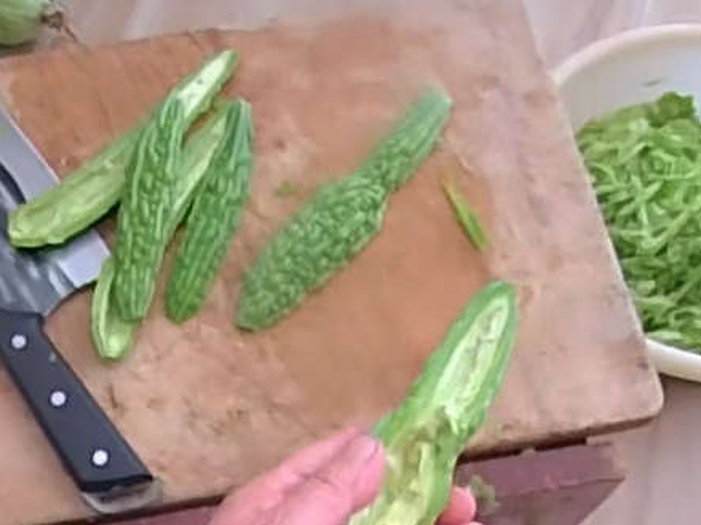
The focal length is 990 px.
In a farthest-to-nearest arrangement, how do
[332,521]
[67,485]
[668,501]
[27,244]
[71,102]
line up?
[668,501]
[71,102]
[27,244]
[67,485]
[332,521]

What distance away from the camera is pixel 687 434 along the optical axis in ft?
2.432

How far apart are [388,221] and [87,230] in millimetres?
170

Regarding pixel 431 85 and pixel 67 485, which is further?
pixel 431 85

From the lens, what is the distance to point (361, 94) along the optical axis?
23.42 inches

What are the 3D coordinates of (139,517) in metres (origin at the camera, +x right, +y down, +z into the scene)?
(-0.105, 0.127, 0.483)

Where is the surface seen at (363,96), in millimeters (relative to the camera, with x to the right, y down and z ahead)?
(7, -100, 594)

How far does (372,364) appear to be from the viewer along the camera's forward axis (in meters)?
0.517

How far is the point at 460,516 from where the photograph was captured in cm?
40.1

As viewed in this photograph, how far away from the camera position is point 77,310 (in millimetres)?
537

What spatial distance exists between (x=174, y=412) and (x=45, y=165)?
0.566ft

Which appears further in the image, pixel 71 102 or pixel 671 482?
pixel 671 482

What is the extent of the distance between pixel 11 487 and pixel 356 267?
215 millimetres

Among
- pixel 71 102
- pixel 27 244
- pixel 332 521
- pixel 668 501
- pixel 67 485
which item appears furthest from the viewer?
pixel 668 501

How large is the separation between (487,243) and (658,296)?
23.8 centimetres

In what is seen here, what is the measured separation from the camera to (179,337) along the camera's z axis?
0.529m

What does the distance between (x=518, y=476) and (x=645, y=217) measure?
0.302 m

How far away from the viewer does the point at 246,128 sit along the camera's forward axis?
1.872ft

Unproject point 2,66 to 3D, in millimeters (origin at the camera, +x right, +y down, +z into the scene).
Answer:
(-220, -124, 611)

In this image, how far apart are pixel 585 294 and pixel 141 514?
25.8 centimetres

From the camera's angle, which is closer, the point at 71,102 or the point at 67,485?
the point at 67,485

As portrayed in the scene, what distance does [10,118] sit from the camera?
58.6 cm

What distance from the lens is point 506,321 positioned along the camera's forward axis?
42.8 cm
